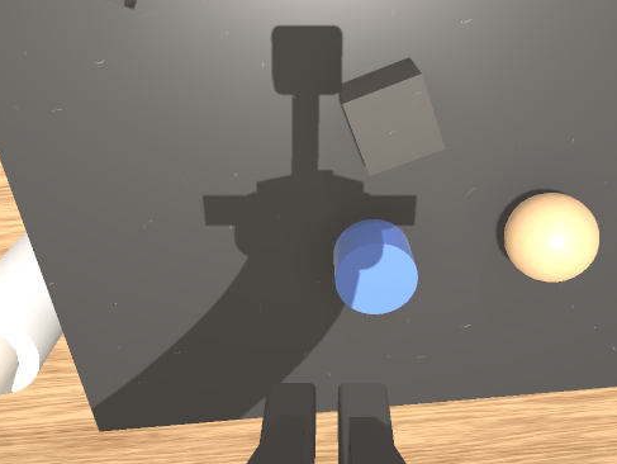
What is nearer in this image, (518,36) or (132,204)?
(518,36)

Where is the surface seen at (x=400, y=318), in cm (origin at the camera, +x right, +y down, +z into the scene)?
(8.1, 7.6, 51.9)

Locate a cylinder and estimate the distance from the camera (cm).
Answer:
(374, 266), 44.8 cm

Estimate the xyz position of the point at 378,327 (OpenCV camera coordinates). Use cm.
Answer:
(6.1, 8.4, 52.4)

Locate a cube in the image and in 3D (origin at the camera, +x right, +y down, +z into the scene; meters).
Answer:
(392,116), at (0.054, -0.075, 0.383)

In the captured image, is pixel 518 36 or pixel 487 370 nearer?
pixel 518 36

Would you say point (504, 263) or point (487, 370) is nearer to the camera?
point (504, 263)

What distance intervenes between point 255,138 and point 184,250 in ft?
0.373

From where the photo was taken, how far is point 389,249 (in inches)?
17.37

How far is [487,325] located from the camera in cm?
52.2

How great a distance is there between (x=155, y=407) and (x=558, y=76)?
1.474 ft

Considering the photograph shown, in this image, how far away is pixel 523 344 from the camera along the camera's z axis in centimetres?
53.1

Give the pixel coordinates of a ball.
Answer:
(551,237)

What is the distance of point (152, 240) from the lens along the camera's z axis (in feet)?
1.595

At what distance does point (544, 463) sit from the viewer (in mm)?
1558

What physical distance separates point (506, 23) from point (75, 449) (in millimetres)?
1522

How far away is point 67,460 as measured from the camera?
156.4 centimetres

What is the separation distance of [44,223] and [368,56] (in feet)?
0.934

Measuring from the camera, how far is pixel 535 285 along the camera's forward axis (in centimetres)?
50.3

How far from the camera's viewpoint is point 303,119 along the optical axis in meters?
0.439
